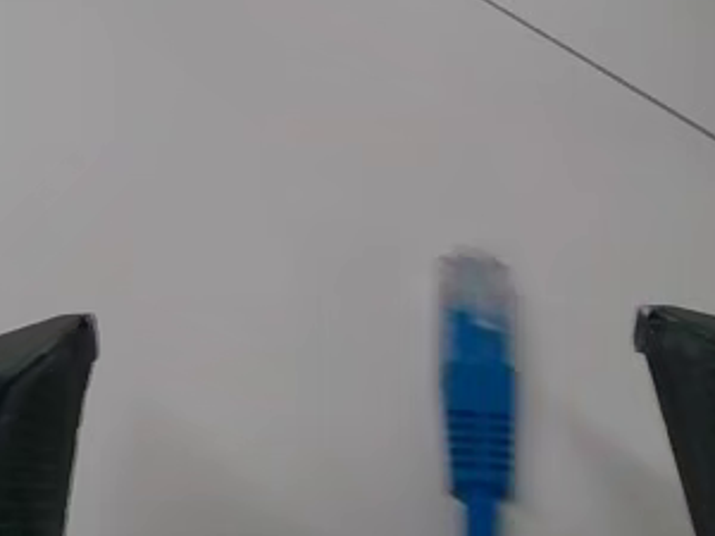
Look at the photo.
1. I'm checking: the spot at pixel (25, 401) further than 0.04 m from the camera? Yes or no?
yes
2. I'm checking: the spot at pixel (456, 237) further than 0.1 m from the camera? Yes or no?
yes
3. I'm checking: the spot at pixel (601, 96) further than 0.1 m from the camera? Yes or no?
yes
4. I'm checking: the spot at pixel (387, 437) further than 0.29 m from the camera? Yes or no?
no
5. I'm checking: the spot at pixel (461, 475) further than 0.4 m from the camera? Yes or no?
no
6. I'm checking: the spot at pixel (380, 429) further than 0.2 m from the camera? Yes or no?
no
